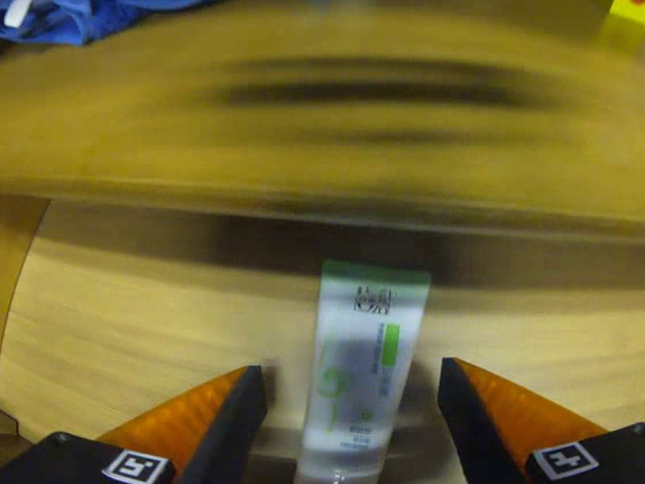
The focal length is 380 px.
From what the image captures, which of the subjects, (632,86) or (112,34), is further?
(112,34)

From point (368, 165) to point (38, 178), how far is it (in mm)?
104

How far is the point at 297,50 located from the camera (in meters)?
0.117

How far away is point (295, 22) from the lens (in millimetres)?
130

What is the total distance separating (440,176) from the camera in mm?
84

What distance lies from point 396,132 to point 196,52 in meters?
0.090

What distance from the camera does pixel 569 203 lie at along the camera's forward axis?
7.8cm

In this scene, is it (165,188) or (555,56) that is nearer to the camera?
(165,188)

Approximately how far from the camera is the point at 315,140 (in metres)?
0.092

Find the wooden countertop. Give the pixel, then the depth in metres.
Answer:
(364, 106), 0.098 metres

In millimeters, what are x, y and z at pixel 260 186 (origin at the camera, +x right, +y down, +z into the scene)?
(-15, -15, 86)

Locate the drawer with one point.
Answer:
[120,339]

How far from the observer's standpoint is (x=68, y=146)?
10.1cm

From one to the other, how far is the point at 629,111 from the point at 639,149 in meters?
0.025

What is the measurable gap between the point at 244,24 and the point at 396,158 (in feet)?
0.351

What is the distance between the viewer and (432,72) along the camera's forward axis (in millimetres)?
106

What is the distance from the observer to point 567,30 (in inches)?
5.08

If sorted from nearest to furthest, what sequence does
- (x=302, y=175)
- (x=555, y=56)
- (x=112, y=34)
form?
(x=302, y=175)
(x=555, y=56)
(x=112, y=34)

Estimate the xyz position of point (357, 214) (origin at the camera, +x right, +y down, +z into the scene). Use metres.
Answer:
(0.008, -0.007, 0.086)
